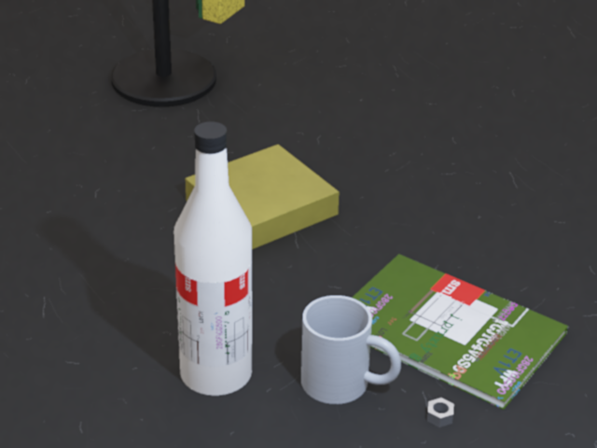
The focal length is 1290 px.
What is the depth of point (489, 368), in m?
1.37
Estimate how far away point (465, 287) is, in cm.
148.0
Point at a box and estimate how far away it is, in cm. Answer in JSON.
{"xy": [277, 193], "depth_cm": 158.4}
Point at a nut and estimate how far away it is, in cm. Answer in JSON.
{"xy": [440, 417], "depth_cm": 130.5}
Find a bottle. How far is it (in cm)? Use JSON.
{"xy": [214, 274], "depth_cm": 125.1}
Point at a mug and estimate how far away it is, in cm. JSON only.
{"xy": [340, 358], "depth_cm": 130.1}
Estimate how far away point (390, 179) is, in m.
1.68
